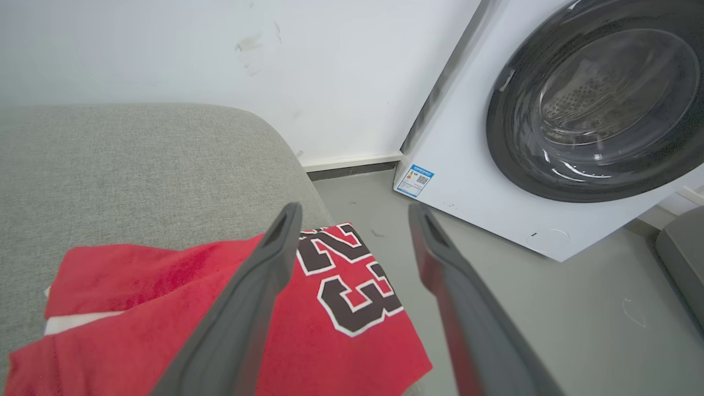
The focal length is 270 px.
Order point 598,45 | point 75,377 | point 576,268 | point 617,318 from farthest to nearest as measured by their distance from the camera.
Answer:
point 576,268, point 617,318, point 598,45, point 75,377

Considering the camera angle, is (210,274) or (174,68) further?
(174,68)

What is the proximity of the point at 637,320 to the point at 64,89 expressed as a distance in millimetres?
1392

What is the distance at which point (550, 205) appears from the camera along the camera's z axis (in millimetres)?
718

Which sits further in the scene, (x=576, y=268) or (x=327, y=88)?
(x=576, y=268)

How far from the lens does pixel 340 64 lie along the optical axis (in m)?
0.560

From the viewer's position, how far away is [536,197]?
2.337 ft

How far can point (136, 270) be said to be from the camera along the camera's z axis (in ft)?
0.490

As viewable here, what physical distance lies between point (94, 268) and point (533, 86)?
683 millimetres

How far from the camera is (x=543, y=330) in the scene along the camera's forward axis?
623 millimetres

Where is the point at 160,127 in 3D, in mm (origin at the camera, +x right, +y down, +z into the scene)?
(-193, -68, 269)

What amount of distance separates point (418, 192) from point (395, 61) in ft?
1.211

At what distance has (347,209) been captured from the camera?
723mm

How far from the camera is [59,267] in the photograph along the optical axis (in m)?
0.139

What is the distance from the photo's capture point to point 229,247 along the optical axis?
183 millimetres

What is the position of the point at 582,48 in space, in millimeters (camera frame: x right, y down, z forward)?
(426, -270, 473)

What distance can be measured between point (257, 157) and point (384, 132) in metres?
0.537

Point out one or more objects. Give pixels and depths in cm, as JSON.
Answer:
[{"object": "white washing machine", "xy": [467, 165], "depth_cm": 70.7}, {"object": "grey floor", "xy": [550, 308], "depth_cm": 68.2}, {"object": "garment", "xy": [121, 286], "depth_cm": 14.1}]
